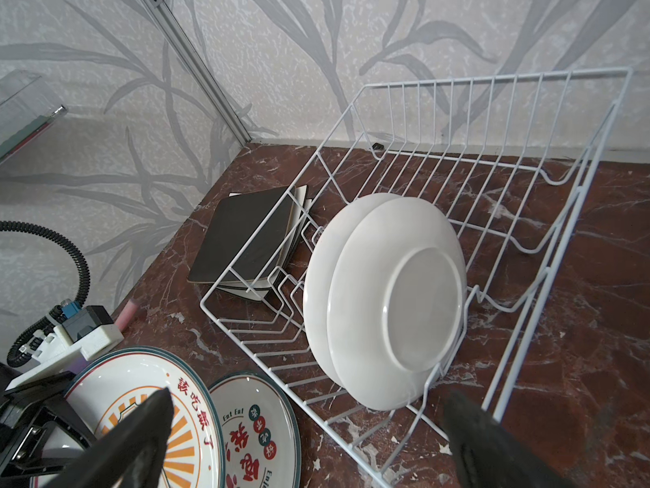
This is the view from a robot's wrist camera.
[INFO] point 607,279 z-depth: 0.322m
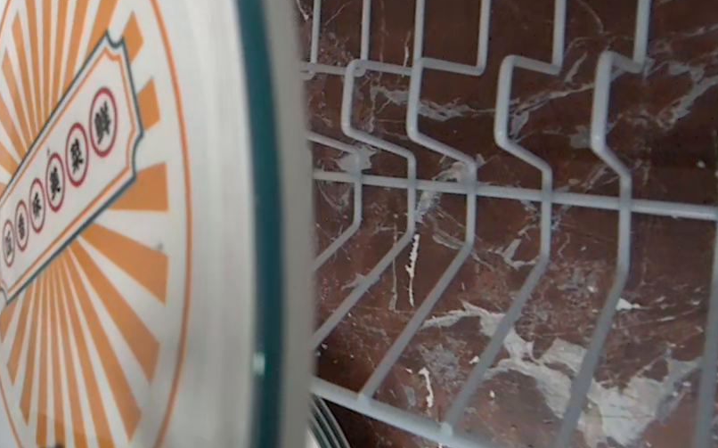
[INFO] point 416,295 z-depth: 0.317m
